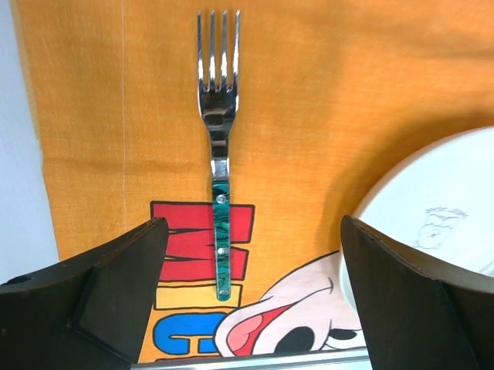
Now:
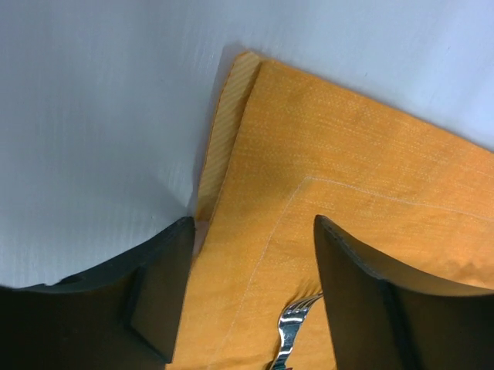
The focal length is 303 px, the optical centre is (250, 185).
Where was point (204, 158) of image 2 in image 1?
out of view
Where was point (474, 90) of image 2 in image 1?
out of view
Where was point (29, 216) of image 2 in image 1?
out of view
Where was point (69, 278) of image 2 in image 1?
on the gripper
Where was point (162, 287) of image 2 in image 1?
on the gripper
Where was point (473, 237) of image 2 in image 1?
out of view
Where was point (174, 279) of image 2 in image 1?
on the gripper
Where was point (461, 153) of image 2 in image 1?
out of view
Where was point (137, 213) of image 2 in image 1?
out of view
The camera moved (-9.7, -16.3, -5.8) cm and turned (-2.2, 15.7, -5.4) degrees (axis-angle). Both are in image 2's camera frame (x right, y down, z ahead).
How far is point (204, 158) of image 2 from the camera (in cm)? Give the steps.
Same point in image 1: out of view, so can't triangulate
Depth: about 13.2 cm
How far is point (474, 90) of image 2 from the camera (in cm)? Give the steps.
Same point in image 1: out of view, so can't triangulate
Depth: about 16.7 cm
